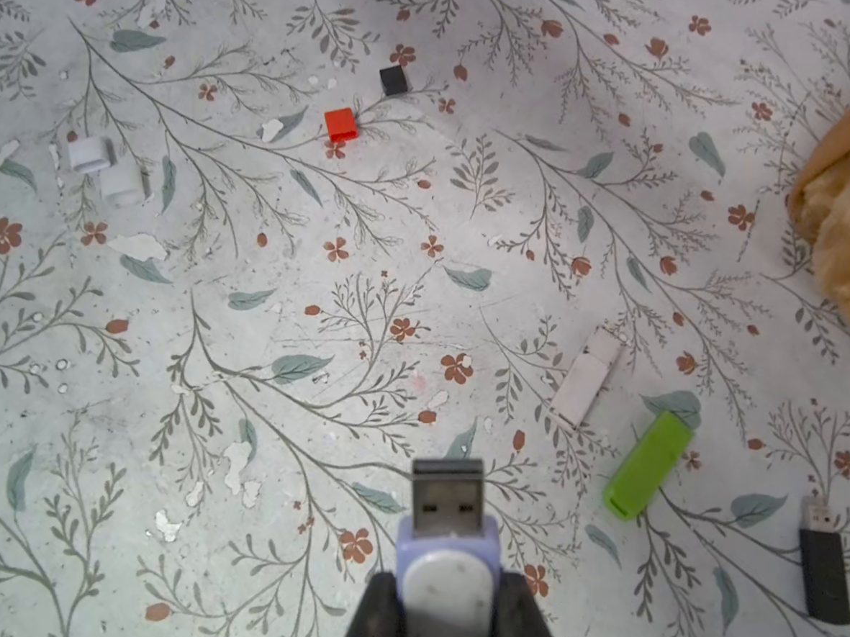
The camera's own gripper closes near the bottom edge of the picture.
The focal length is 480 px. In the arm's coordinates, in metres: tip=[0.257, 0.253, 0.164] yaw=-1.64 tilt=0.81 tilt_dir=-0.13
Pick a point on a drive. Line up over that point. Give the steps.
Drive: at (447, 604)
Going straight down, the gripper lands at: (450, 603)
Gap right in the picture: about -0.002 m
Gap up in the picture: about 0.001 m
Picture right, in the arm's axes = (cos(yaw), sin(yaw)) = (cos(-1.64), sin(-1.64)) = (-0.069, -0.998)
Picture up, in the arm's axes = (-sin(yaw), cos(yaw)) = (0.998, -0.069)
Move = gap right * picture right + gap up * picture up = -0.002 * (-0.069, -0.998) + 0.001 * (0.998, -0.069) = (0.001, 0.002) m
New position = tip + move = (0.257, 0.253) + (0.001, 0.002) = (0.258, 0.255) m
Length of the move = sqrt(0.001^2 + 0.002^2) = 0.002 m
Already lined up (within 0.02 m)? 0.002 < 0.02, so yes
